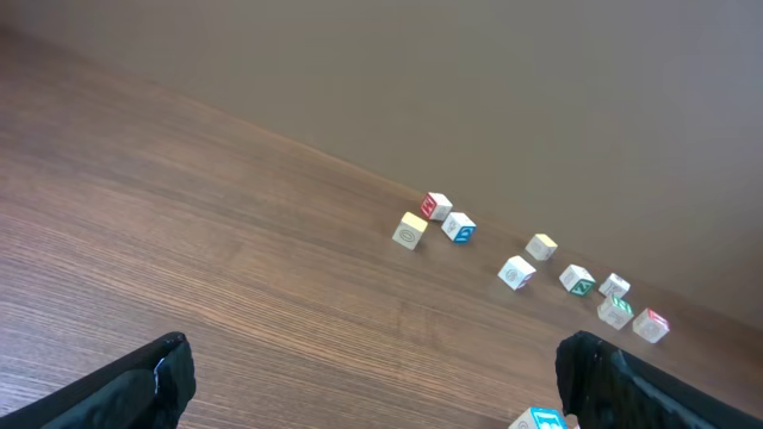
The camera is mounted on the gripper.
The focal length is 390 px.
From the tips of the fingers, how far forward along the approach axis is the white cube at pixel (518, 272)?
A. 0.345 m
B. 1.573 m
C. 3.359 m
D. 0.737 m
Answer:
A.
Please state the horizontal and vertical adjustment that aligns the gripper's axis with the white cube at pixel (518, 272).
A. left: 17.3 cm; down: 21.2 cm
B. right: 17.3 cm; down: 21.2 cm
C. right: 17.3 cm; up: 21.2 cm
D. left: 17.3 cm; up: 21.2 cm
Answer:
B.
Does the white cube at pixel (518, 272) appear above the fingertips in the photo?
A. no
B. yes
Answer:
B.
